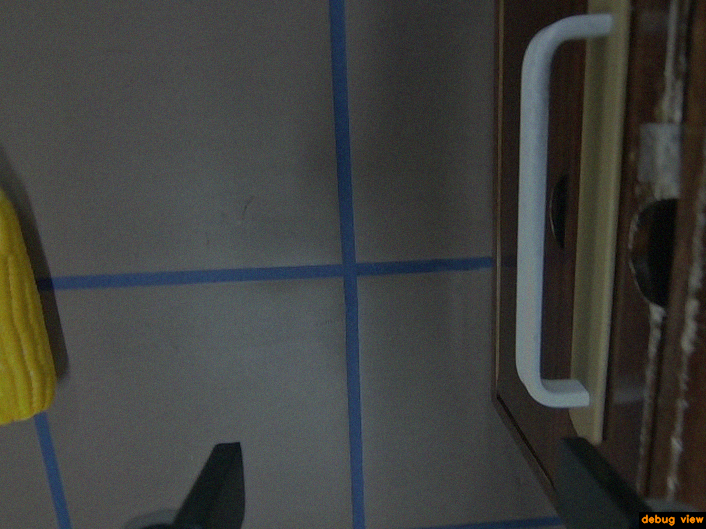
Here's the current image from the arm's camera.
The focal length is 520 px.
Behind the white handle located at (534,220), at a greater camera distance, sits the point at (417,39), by 12.3 cm.
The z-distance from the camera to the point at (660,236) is 18.6 cm.
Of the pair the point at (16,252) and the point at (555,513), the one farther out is the point at (555,513).
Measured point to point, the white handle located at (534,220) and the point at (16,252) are 32.2 cm apart.
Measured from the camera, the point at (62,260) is 37.1 cm away.
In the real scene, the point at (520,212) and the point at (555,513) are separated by 34.7 cm, point to point.
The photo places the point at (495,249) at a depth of 37.8 cm.
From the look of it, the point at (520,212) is 22.4 cm from the camera.
